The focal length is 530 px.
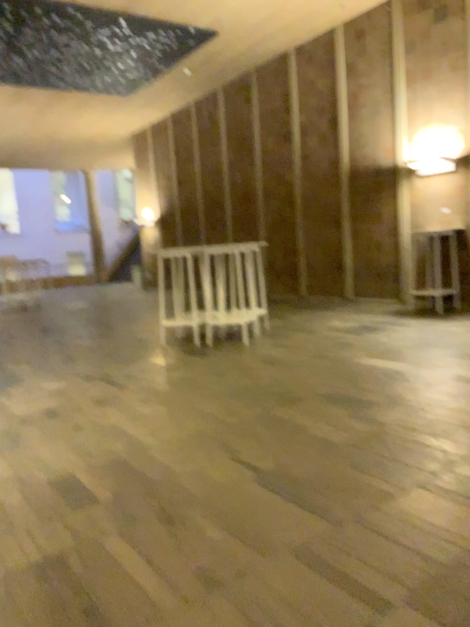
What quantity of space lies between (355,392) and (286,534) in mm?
1882

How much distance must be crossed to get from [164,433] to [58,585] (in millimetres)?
1430

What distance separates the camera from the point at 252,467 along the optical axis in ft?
8.79

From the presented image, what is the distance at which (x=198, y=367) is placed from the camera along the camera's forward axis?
4.80m

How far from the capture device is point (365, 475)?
2502mm

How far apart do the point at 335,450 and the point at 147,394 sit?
1768 millimetres

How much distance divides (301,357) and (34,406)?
7.68 feet

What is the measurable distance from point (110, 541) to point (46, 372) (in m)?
3.14

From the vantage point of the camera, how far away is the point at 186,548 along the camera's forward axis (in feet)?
6.57

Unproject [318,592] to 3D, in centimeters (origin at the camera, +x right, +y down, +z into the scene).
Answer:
(27, 93, 171)

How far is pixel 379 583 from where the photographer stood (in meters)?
1.74

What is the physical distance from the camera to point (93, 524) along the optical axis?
222 centimetres

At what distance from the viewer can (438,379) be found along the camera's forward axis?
3.96 m

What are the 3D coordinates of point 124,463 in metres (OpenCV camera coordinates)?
(-0.59, 0.84, 2.83)

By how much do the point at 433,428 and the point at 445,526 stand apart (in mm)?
1047

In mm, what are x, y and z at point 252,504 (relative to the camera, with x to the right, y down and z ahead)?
(80, 867, 2307)

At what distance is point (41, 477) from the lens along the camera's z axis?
2.70m

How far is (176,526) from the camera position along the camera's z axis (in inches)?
85.2
